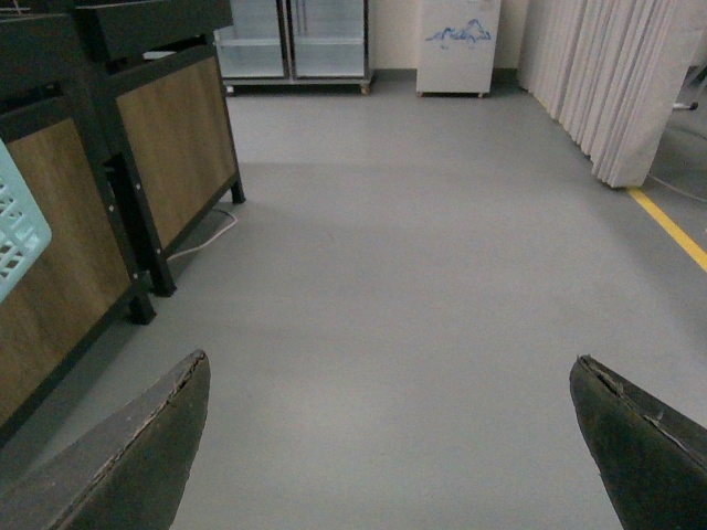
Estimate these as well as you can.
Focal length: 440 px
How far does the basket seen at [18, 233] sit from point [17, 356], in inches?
13.5

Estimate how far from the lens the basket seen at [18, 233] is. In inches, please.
22.5

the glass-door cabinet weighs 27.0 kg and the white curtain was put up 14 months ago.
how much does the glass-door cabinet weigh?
the glass-door cabinet weighs 27.0 kg.

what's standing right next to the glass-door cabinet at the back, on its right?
a white cabinet with a blue mountain design

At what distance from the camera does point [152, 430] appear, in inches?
2.9

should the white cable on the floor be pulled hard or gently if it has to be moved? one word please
gently

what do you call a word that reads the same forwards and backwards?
a word that reads the same both ways is called a palindrome.

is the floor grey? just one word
yes

